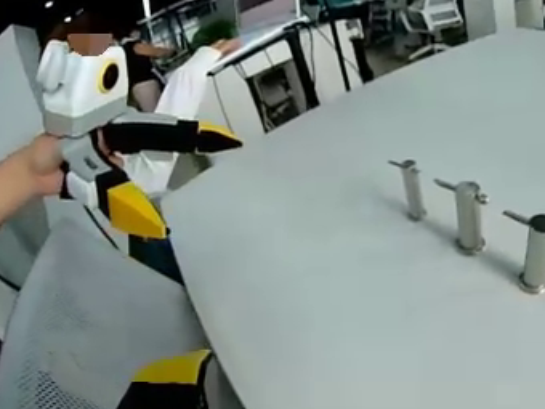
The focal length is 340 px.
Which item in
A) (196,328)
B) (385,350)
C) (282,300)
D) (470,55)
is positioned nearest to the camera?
(385,350)

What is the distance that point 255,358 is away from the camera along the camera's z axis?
0.262 meters

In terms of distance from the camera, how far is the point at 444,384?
0.178 metres

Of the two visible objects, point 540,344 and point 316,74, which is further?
point 316,74

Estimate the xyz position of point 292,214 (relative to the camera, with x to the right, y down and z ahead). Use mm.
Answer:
(24, 11, 403)

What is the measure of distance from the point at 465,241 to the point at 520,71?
52.2cm

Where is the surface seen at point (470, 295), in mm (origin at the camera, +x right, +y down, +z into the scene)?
(146, 71, 219)

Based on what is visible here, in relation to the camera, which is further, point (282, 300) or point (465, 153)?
point (465, 153)

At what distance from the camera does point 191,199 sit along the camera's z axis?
55.3cm

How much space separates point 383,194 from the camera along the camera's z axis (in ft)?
1.186

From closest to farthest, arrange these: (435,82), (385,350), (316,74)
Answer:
(385,350) → (435,82) → (316,74)

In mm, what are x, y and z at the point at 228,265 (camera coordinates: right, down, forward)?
(-51, 66, 376)

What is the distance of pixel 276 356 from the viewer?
256 mm

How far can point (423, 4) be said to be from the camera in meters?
2.653

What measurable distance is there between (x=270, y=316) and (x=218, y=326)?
0.182 ft

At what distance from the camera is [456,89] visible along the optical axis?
0.531 meters

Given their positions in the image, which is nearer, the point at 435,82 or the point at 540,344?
the point at 540,344

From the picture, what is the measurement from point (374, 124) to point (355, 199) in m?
0.202

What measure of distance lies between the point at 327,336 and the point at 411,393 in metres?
0.083

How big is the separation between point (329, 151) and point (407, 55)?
10.708 ft

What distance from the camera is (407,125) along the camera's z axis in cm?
47.2

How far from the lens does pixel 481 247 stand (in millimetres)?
246

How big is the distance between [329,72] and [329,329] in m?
2.142
